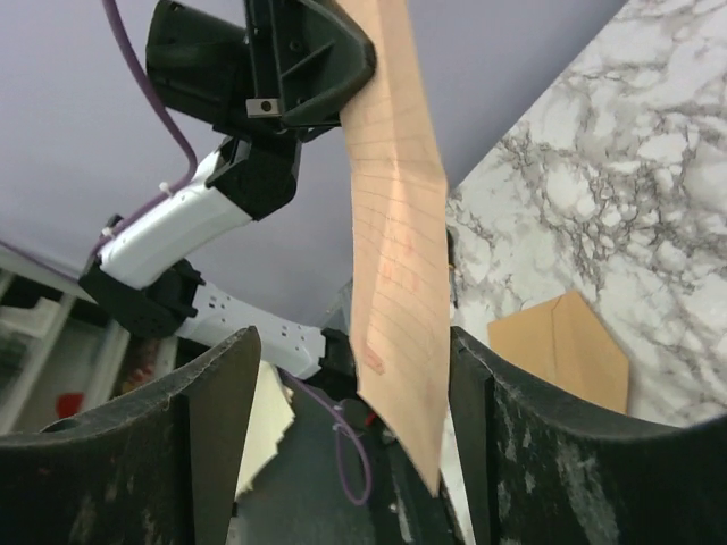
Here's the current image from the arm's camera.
Query: what depth is pixel x=309, y=271 at
Roughly is fine.
Result: Maybe 93 cm.
Query: Estimate depth: pixel x=494, y=221. Roughly is fine.
Result: Maybe 69 cm.
Query: What's farther from the viewpoint: pixel x=333, y=313 or pixel x=540, y=511?
Result: Probably pixel x=333, y=313.
Query: Camera-to-pixel x=85, y=380 range? Roughly is fine.
Result: Close to 253 cm.
Query: What's the camera depth reading for pixel x=289, y=244? Roughly is fine.
Result: Its depth is about 88 cm.
